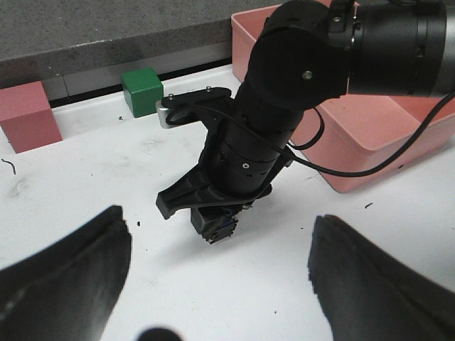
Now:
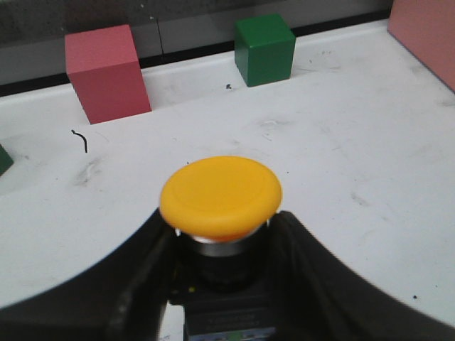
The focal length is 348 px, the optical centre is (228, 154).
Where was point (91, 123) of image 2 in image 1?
[16, 152]
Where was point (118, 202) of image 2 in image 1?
[43, 205]
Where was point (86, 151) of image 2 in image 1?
[15, 173]
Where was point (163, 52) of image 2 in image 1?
[68, 95]
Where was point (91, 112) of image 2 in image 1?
[16, 145]
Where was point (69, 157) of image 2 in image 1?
[2, 179]
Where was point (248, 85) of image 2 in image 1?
[134, 116]
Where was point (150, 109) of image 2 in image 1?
[61, 139]
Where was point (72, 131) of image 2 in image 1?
[2, 160]
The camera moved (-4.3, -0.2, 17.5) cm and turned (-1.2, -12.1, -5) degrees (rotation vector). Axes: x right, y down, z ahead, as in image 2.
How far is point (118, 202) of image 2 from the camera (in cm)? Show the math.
In image 1: (43, 205)
Lens distortion: small
Corrected for the turn = (43, 205) rotated by (1.2, 12.1, 5) degrees = (126, 182)
Parallax in y = 182 − 202 = -20 px
Pixels from centre = 182 − 154 = 28 px
Depth = (focal length × move down − pixels from centre × move ahead) / parallax = (348 × (-0.2) − 28 × 17.5) / (-20) = (-69.6 − 490) / (-20) = -559.6 / (-20) = 28.0 cm
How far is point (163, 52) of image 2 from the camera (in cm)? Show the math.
In image 1: (68, 95)
Lens distortion: small
Corrected for the turn = (68, 95) rotated by (1.2, 12.1, 5) degrees = (155, 82)
Parallax in y = 82 − 52 = 30 px
Pixels from centre = 82 − 154 = -72 px
Depth = (focal length × move down − pixels from centre × move ahead) / parallax = (348 × (-0.2) − (-72) × 17.5) / 30 = (-69.6 − (-1260)) / 30 = 1190.4 / 30 = 39.7 cm
